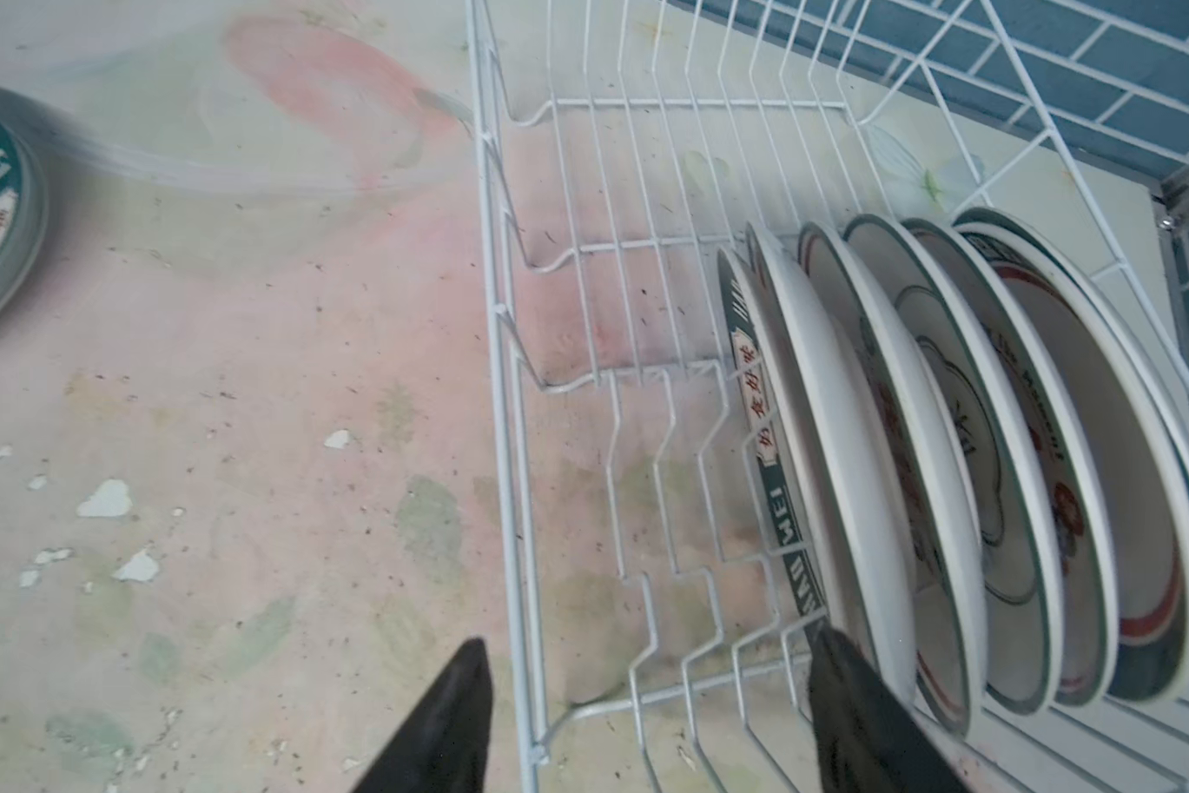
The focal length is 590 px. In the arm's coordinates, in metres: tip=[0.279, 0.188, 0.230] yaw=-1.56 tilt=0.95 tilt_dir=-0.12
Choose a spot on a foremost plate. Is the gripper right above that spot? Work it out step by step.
Foremost plate: pixel (952, 624)
Spot straight below the gripper: (560, 657)
Gap right in the image ≈ 0.113 m
Gap up in the image ≈ 0.008 m
Image right, in the arm's axes = (cos(yaw), sin(yaw)) = (cos(-1.56), sin(-1.56)) = (0.011, -1.000)
Image up, in the arm's axes = (-sin(yaw), cos(yaw)) = (1.000, 0.011)
Move = gap right * image right + gap up * image up = 0.113 * (0.011, -1.000) + 0.008 * (1.000, 0.011) = (0.009, -0.113) m
Goal = tip + move = (0.279, 0.188) + (0.009, -0.113) = (0.288, 0.075) m
Distance to move = sqrt(0.009^2 + (-0.113)^2) = 0.113 m
Lined up (within 0.02 m)? 0.113 >= 0.02, so no
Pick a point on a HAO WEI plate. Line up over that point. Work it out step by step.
HAO WEI plate: pixel (835, 385)
Spot straight below the gripper: (560, 657)
Gap right in the image ≈ 0.072 m
Gap up in the image ≈ 0.070 m
Image right, in the arm's axes = (cos(yaw), sin(yaw)) = (cos(-1.56), sin(-1.56)) = (0.011, -1.000)
Image up, in the arm's axes = (-sin(yaw), cos(yaw)) = (1.000, 0.011)
Move = gap right * image right + gap up * image up = 0.072 * (0.011, -1.000) + 0.070 * (1.000, 0.011) = (0.071, -0.071) m
Goal = tip + move = (0.279, 0.188) + (0.071, -0.071) = (0.350, 0.117) m
Distance to move = sqrt(0.071^2 + (-0.071)^2) = 0.100 m
Lined up before moving (within 0.02 m)? 0.100 >= 0.02, so no
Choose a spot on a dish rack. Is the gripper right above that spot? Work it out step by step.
Dish rack: pixel (691, 81)
Spot straight below the gripper: (560, 657)
Gap right in the image ≈ 0.083 m
Gap up in the image ≈ 0.380 m
Image right, in the arm's axes = (cos(yaw), sin(yaw)) = (cos(-1.56), sin(-1.56)) = (0.011, -1.000)
Image up, in the arm's axes = (-sin(yaw), cos(yaw)) = (1.000, 0.011)
Move = gap right * image right + gap up * image up = 0.083 * (0.011, -1.000) + 0.380 * (1.000, 0.011) = (0.381, -0.079) m
Goal = tip + move = (0.279, 0.188) + (0.381, -0.079) = (0.660, 0.109) m
Distance to move = sqrt(0.381^2 + (-0.079)^2) = 0.389 m
Lined up (within 0.02 m)? 0.389 >= 0.02, so no
